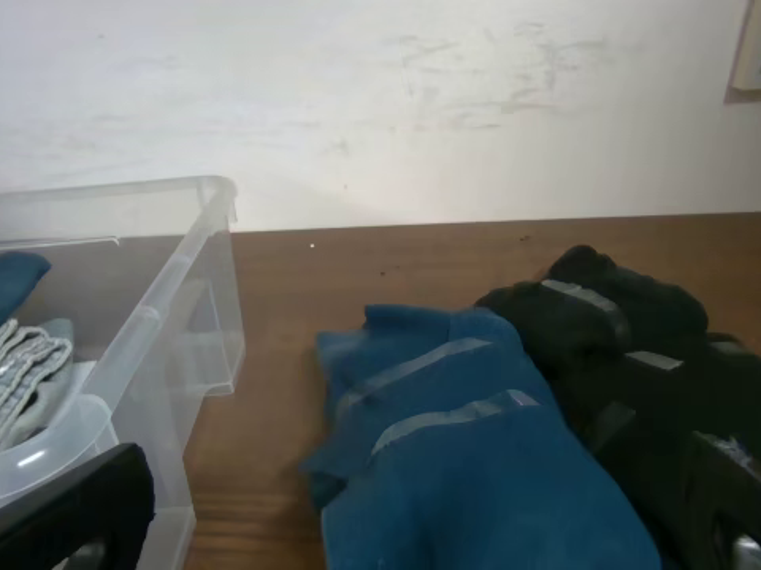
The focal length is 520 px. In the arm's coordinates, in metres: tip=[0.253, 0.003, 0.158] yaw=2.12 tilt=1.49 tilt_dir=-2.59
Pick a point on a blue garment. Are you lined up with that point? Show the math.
Blue garment: at (460, 485)
Spot straight below the gripper: below the image
Gap right in the image ≈ 0.021 m
Gap up in the image ≈ 0.070 m
Image right, in the arm's axes = (cos(yaw), sin(yaw)) = (cos(2.12), sin(2.12)) = (-0.522, 0.853)
Image up, in the arm's axes = (-sin(yaw), cos(yaw)) = (-0.853, -0.522)
Move = gap right × image right + gap up × image up = 0.021 × (-0.522, 0.853) + 0.070 × (-0.853, -0.522) = (-0.071, -0.019) m
Target = tip + move = (0.253, 0.003) + (-0.071, -0.019) = (0.182, -0.016) m
Length of the move = √((-0.071)² + (-0.019)²) = 0.073 m
Lined up (within 0.02 m)? 0.073 ≥ 0.02, so no
